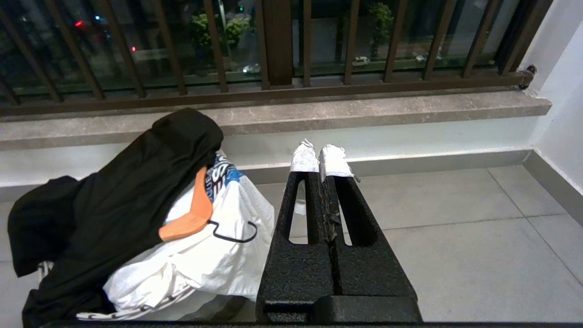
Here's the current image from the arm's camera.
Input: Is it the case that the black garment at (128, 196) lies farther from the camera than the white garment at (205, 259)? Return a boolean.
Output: true
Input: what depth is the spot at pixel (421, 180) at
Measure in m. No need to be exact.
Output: 1.03 metres
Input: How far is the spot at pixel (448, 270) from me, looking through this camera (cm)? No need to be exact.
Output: 79 centimetres
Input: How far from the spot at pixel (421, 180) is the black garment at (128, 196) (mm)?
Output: 893 millimetres
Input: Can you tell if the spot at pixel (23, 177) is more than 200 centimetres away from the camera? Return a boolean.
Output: false
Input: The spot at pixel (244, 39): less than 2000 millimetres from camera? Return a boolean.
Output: true
